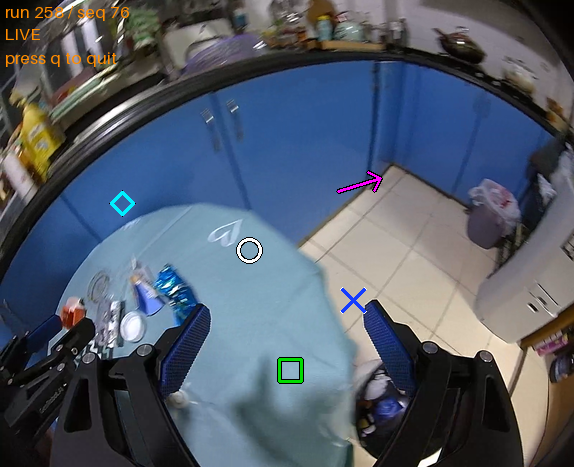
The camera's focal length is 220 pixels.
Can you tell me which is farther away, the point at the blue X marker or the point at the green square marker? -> point at the blue X marker
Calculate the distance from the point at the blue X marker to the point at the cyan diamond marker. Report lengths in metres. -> 0.810
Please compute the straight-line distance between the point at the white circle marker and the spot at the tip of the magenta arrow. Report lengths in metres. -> 1.194
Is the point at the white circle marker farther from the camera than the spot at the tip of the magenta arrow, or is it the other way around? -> spot at the tip of the magenta arrow
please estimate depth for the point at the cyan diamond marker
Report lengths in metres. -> 0.349
